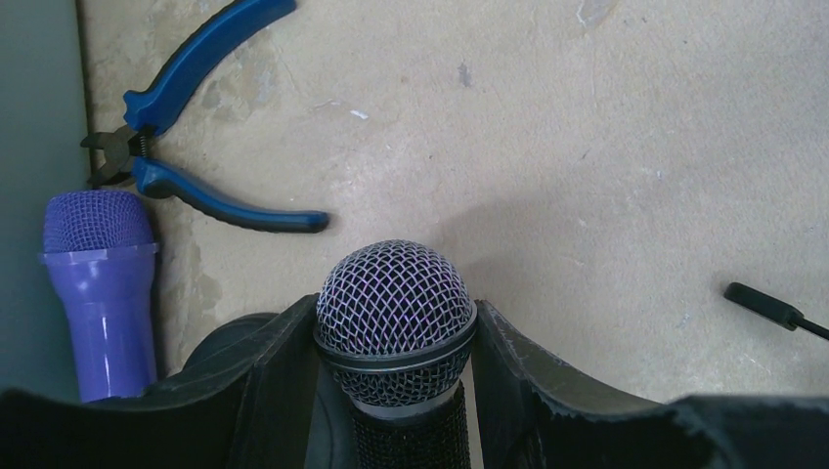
For the black-silver microphone located at <395, 307> to get to the purple microphone located at <99, 246>, it must be dragged across the image to the left.
toward the purple microphone located at <99, 246>, the camera-relative depth direction for the black-silver microphone located at <395, 307>: farther
